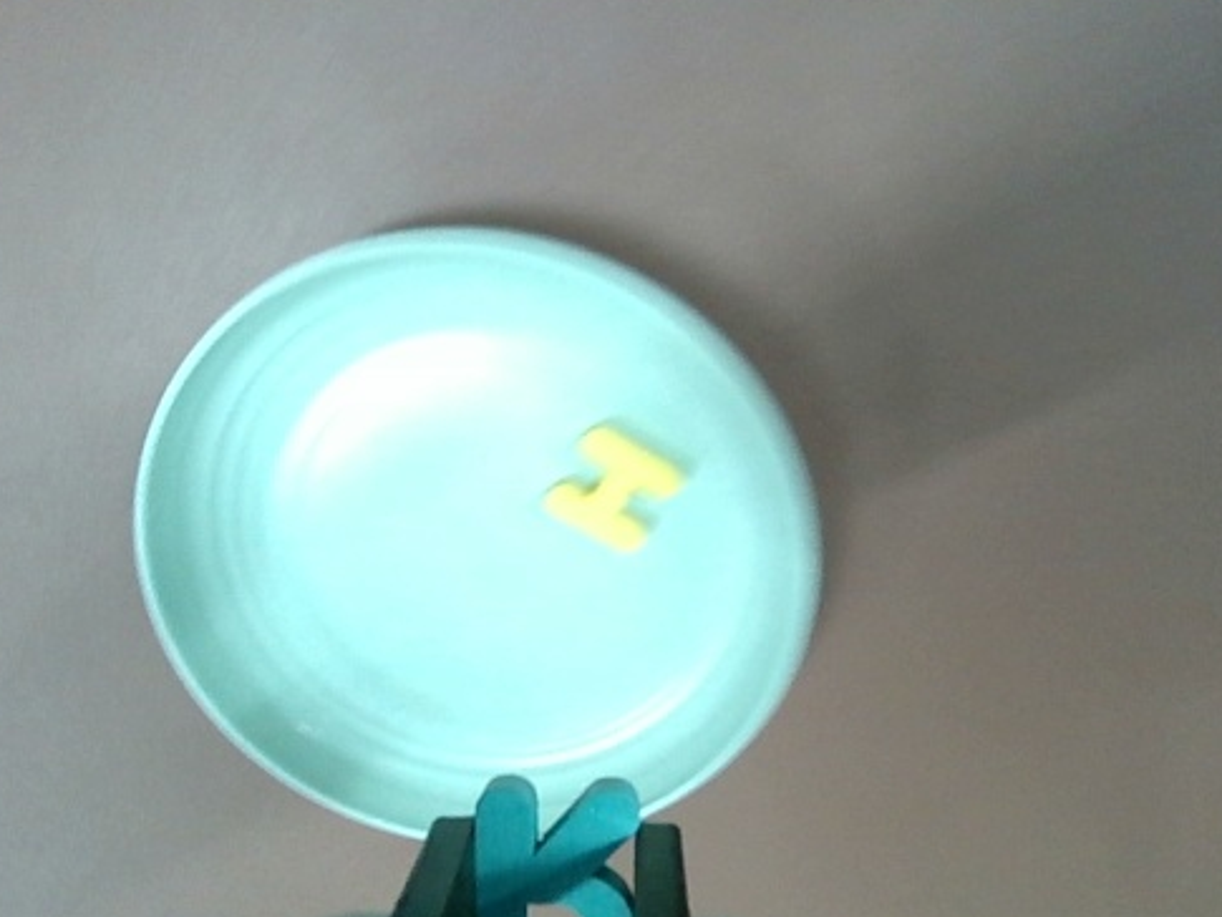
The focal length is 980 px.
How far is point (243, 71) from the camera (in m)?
0.257
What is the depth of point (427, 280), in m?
0.266
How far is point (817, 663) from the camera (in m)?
0.326
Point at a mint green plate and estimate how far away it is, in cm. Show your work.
Location: (474, 507)
Edges: (137, 561), (808, 493)
Span in pixels = √((808 − 137)² + (561 − 493)²) = 674 px
Physical span ≈ 19.7 cm
Depth = focal length × physical span / span in pixels = 980 × 19.7 / 674 = 28.6 cm
